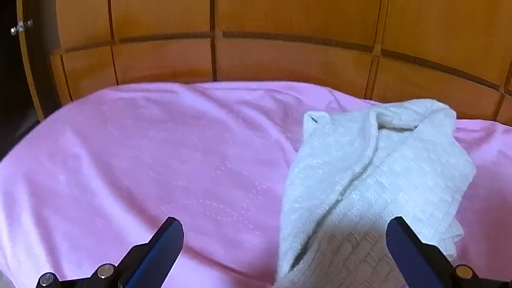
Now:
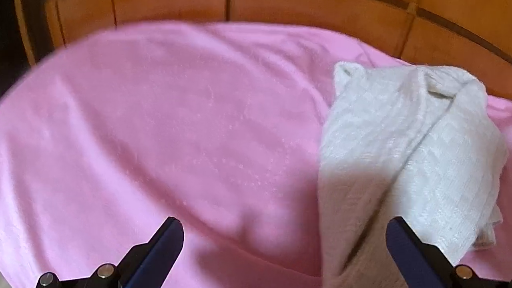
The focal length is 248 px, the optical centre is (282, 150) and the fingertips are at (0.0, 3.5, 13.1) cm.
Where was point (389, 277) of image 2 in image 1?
[331, 283]
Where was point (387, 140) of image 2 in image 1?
[336, 175]
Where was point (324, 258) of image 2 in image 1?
[278, 269]
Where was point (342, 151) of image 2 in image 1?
[301, 188]
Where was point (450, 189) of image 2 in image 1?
[399, 211]
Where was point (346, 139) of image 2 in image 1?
[305, 178]
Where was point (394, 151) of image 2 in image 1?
[338, 184]
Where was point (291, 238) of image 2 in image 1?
[258, 258]
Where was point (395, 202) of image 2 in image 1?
[335, 225]
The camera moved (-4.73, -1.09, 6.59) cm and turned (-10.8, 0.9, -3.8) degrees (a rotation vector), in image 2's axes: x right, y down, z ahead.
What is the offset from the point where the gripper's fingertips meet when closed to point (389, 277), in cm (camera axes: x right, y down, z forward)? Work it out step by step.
Match in image 1: (331, 283)
Lens distortion: too large to triangulate
Depth: about 15.3 cm
Right of the camera: about 7.9 cm
Down from the camera: about 9.3 cm
From the fingertips = (right, down, depth) - fingertips = (7.9, 9.3, 15.3) - (0.0, 3.5, 13.1) = (7.9, 5.8, 2.2) cm
Between the fingers? no
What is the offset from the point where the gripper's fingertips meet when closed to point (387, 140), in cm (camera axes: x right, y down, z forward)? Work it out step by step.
Match in image 1: (336, 175)
Lens distortion: too large to triangulate
Depth: about 24.6 cm
Right of the camera: about 11.2 cm
Down from the camera: about -1.1 cm
From the fingertips = (right, down, depth) - fingertips = (11.2, -1.1, 24.6) - (0.0, 3.5, 13.1) = (11.2, -4.6, 11.5) cm
Between the fingers? no
